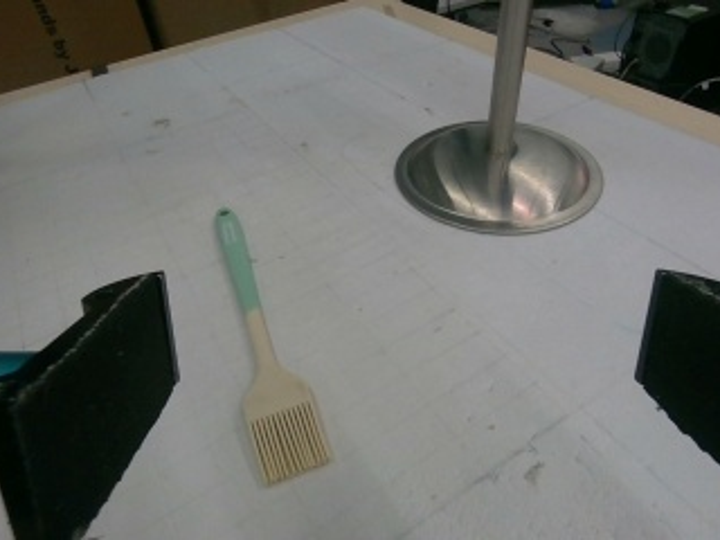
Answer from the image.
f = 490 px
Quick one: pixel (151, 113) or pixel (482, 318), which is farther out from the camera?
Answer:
pixel (151, 113)
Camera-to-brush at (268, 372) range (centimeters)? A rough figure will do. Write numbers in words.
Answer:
twenty-four centimetres
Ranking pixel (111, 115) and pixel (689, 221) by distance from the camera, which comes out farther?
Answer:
pixel (111, 115)
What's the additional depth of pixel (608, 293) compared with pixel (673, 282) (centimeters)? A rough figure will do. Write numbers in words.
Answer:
twenty centimetres
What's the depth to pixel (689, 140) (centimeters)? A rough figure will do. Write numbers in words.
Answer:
thirty-eight centimetres
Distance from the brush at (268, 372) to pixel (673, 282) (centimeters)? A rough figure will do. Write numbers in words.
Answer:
twenty centimetres
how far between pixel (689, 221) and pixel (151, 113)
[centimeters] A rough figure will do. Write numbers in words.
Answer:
forty-seven centimetres
